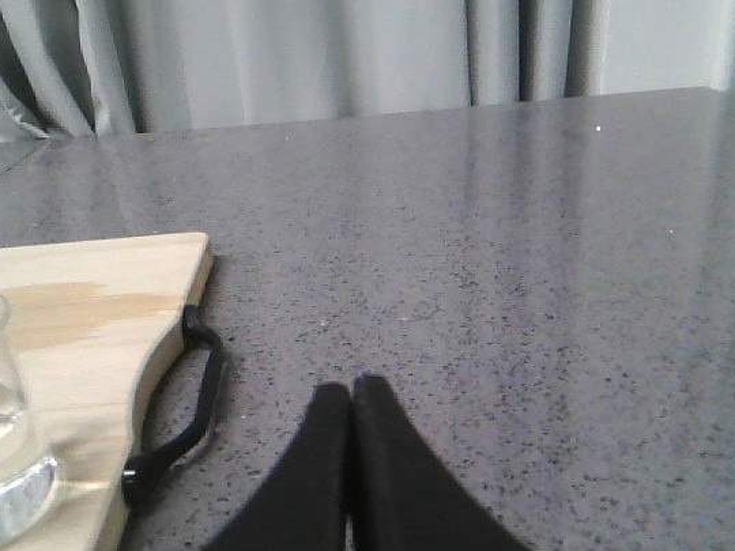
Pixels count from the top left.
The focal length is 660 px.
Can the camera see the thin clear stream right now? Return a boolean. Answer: False
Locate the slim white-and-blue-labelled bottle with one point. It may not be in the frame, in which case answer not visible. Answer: not visible
